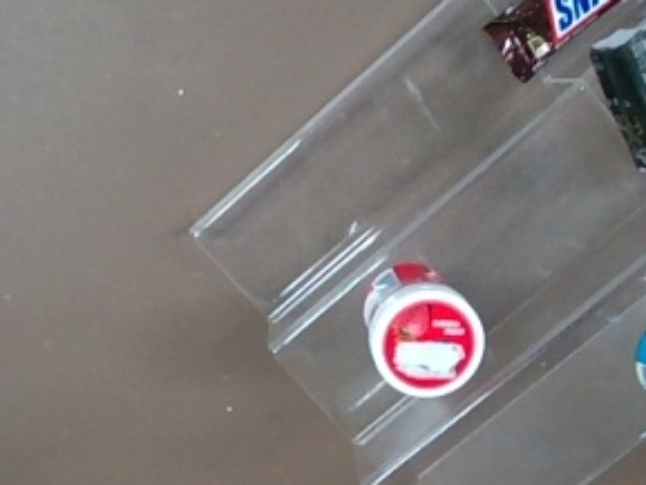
The picture puts the spot at pixel (403, 72) at a depth of 54.9 cm.
The camera sees the spot at pixel (501, 39) at a depth of 49.4 cm.
As far as I can tell, the spot at pixel (298, 369) is 55.6 cm from the camera.
The spot at pixel (354, 72) is at a depth of 55.0 cm.
The distance from the camera to the spot at pixel (215, 425) is 58.5 cm.
The distance between the lens and the spot at pixel (193, 226) is 56.2 cm.
